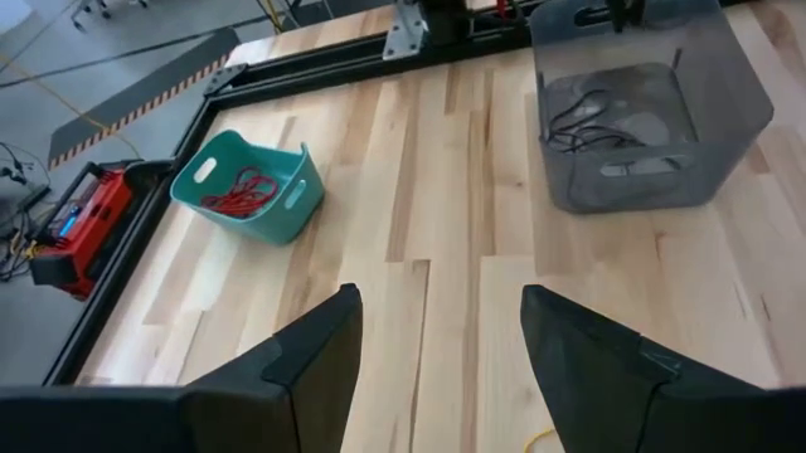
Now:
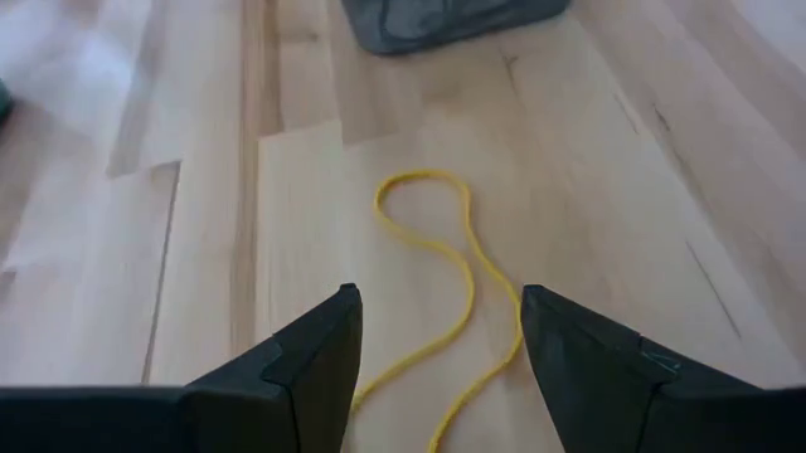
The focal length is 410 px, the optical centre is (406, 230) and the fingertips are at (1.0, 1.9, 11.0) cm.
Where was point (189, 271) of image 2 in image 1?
[438, 338]
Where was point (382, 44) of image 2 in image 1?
[568, 203]
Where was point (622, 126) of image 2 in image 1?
[734, 307]
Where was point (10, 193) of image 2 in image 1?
[328, 259]
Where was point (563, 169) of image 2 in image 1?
[684, 329]
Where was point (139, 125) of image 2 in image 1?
[402, 228]
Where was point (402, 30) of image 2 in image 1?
[584, 197]
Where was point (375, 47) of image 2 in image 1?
[564, 204]
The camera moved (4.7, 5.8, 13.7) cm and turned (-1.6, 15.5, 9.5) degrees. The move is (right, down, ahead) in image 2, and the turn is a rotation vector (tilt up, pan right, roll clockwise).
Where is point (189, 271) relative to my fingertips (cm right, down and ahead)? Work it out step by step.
Same point in image 1: (438, 338)
Lens distortion: small
Without the rotation = (438, 338) rotated by (1.6, -15.5, -9.5) degrees = (343, 329)
Parallax in x = 343 − 189 = 154 px
Pixels from centre = 343 − 406 = -63 px
Depth = (focal length × move right − pixels from centre × move ahead) / parallax = (410 × 4.7 − (-63) × 13.7) / 154 = (1927 − (-863.1)) / 154 = 2790.1 / 154 = 18.1 cm
Right of the camera = (x − centre x) × depth / focal length = (189 − 406) × 18.1 / 410 = -9.6 cm
Down from the camera = (y − centre y) × depth / focal length = (271 − 230) × 18.1 / 410 = 1.8 cm
From the fingertips = (right, down, depth) − fingertips = (-9.6, 1.8, 18.1) − (1.0, 1.9, 11.0) = (-10.6, -0.1, 7.1) cm
Is that point where the fingertips would close? no
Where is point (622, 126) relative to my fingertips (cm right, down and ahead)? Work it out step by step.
Same point in image 1: (734, 307)
Lens distortion: small
Without the rotation = (734, 307) rotated by (1.6, -15.5, -9.5) degrees = (587, 246)
Parallax in y = 246 − 126 = 120 px
Pixels from centre = 246 − 230 = 16 px
Depth = (focal length × move down − pixels from centre × move ahead) / parallax = (410 × 5.8 − 16 × 13.7) / 120 = (2378 − 219.2) / 120 = 2158.8 / 120 = 18.0 cm
Right of the camera = (x − centre x) × depth / focal length = (622 − 406) × 18.0 / 410 = 9.5 cm
Down from the camera = (y − centre y) × depth / focal length = (126 − 230) × 18.0 / 410 = -4.6 cm
From the fingertips = (right, down, depth) − fingertips = (9.5, -4.6, 18.0) − (1.0, 1.9, 11.0) = (8.5, -6.5, 7.0) cm
Is that point where the fingertips would close? no
